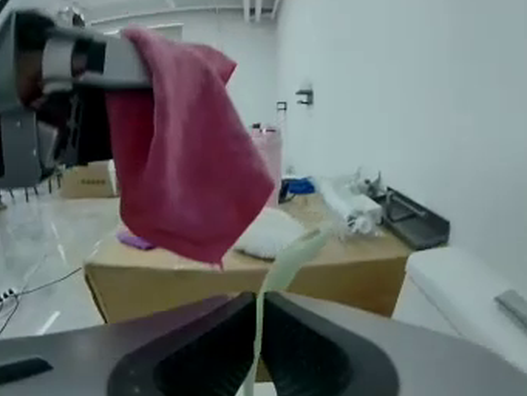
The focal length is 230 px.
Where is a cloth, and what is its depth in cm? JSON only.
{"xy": [195, 180], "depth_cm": 14.9}
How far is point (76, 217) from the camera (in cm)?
205.9
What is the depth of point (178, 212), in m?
0.14
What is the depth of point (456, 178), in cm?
42.0
